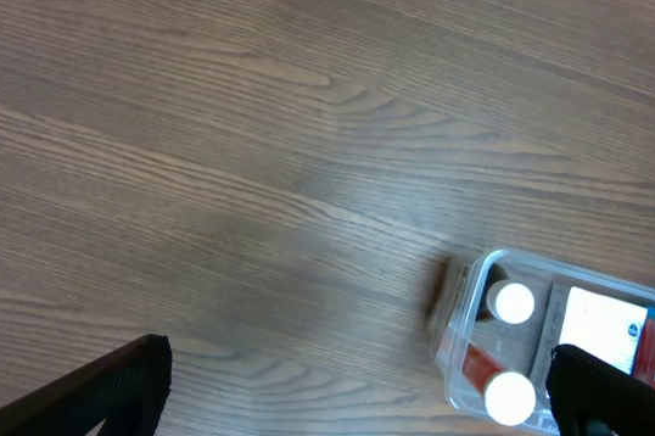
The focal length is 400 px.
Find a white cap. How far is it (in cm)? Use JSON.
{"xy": [509, 391], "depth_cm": 26.2}
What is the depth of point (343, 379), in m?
0.389
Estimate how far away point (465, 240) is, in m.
0.407
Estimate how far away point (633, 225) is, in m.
0.427
